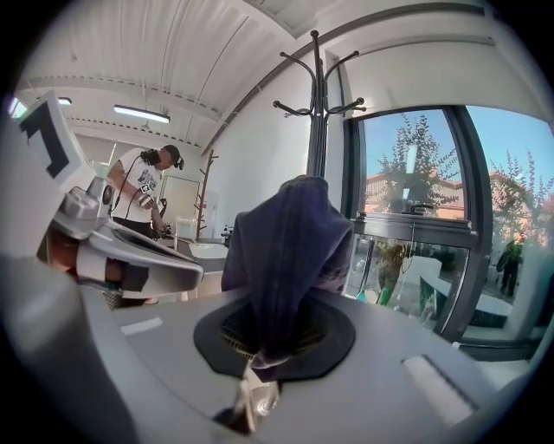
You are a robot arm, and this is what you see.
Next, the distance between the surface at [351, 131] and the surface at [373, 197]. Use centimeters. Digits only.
47.2

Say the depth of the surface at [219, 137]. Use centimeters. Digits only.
224.0

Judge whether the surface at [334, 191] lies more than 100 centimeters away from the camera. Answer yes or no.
No

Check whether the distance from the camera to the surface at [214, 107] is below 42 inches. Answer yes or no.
No

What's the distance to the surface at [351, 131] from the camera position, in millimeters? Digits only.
714

